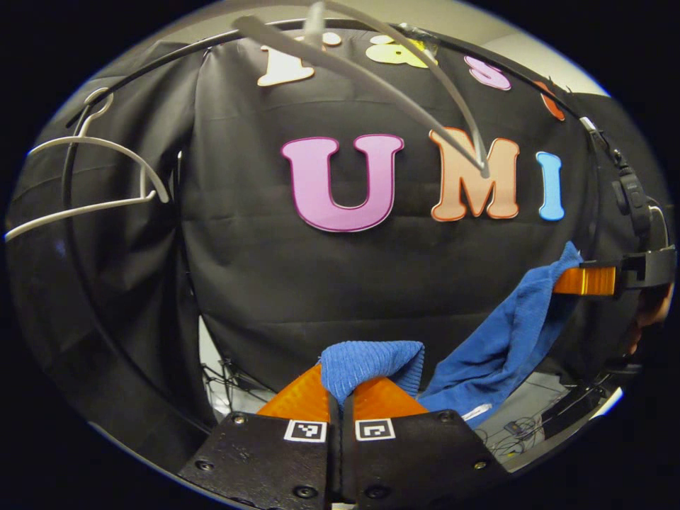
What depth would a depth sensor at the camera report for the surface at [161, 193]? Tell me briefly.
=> Around 10.1 inches.
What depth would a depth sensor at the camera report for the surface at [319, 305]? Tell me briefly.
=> Around 24.2 inches.
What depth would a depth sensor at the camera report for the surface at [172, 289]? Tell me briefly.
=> Around 20.9 inches.
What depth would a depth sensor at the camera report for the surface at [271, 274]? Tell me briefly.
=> Around 23.5 inches.
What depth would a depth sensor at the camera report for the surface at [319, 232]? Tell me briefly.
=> Around 22.7 inches.
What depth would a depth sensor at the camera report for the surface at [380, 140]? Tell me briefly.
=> Around 19.8 inches.
